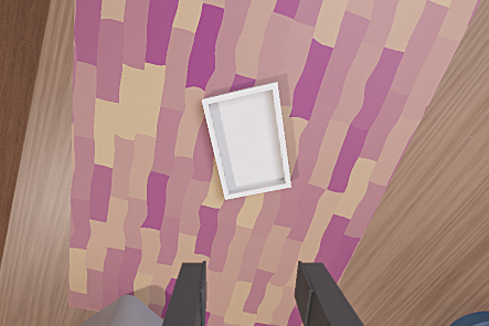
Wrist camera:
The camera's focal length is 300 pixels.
Input: What would it take, sideways and vertically, for the arm to point at point (x=314, y=31)? Answer in a sentence.
Output: The alignment correction needed for point (x=314, y=31) in the tool frame is 3.0 inches right and 4.0 inches up.
Input: In the image from the wrist camera, what shift lines the gripper up on point (x=361, y=22)? Answer in a sentence.
Output: For the TCP to aim directly at point (x=361, y=22), the required in-plane correction is 4.7 inches right and 4.3 inches up.
Input: How far in front of the tool tip does the tray seen at (x=248, y=140) sit along the gripper's axis, ignoring sideways offset? Answer in a sentence.
Output: The gripper's remaining advance to be level with the tray seen at (x=248, y=140) is 9.4 inches.
Input: How far must I push the gripper forward so the fingertips line up with point (x=361, y=22)? Answer in a sentence.
Output: The forward distance from the fingertips along the tool axis to point (x=361, y=22) is 9.3 inches.
